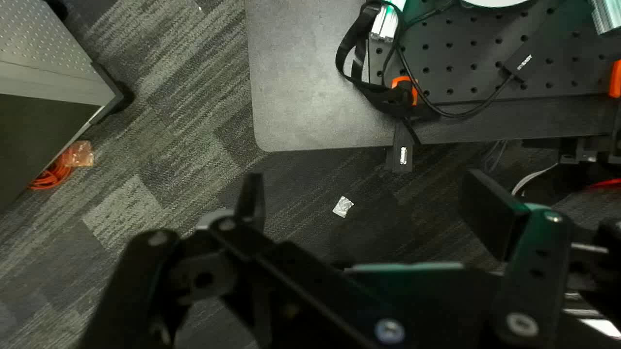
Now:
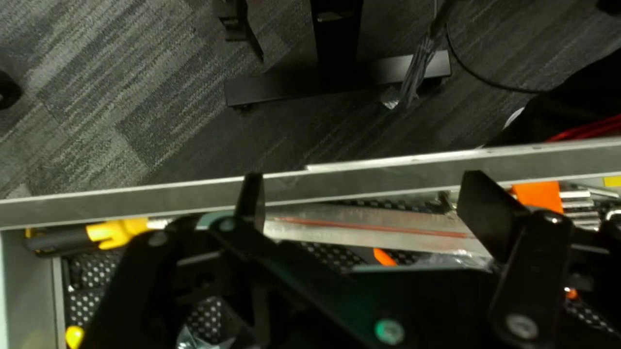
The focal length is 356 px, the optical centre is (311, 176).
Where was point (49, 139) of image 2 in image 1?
[157, 139]
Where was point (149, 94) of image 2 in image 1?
[243, 104]
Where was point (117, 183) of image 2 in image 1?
[214, 180]
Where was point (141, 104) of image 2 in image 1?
[236, 113]
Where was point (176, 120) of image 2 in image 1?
hidden
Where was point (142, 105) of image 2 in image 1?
[236, 114]
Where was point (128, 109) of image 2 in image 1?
[224, 117]
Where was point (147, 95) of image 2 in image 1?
[241, 105]
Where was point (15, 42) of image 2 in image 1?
[126, 50]
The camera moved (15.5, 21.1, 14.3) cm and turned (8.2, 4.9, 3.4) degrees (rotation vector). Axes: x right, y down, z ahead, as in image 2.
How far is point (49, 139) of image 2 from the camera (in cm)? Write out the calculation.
Same point in image 1: (157, 139)
Lens distortion: small
Without the rotation = (157, 139) rotated by (-8.2, -4.9, -3.4) degrees = (119, 200)
Parallax in x = 119 - 49 = 70 px
Pixels from centre = 119 - 311 = -192 px
Depth = (focal length * move right - pixels from centre * move ahead) / parallax = (356 * 15.5 - (-192) * 14.3) / 70 = (5518 - (-2745.6)) / 70 = 8263.6 / 70 = 118.1 cm
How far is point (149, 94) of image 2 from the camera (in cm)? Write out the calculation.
Same point in image 1: (243, 104)
Lens distortion: small
Without the rotation = (243, 104) rotated by (-8.2, -4.9, -3.4) degrees = (210, 160)
Parallax in y = 160 - 94 = 66 px
Pixels from centre = 160 - 176 = -16 px
Depth = (focal length * move down - pixels from centre * move ahead) / parallax = (356 * 21.1 - (-16) * 14.3) / 66 = (7511.6 - (-228.8)) / 66 = 7740.4 / 66 = 117.3 cm
